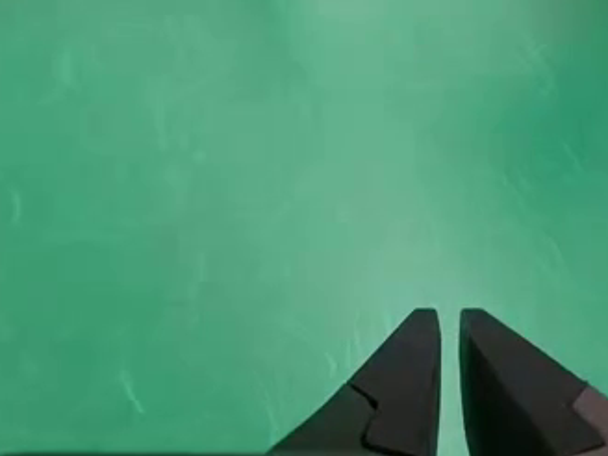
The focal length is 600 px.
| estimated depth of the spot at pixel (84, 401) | 24.0 centimetres |
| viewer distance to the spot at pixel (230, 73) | 30.1 centimetres |
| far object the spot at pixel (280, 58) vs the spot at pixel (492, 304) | The spot at pixel (280, 58) |
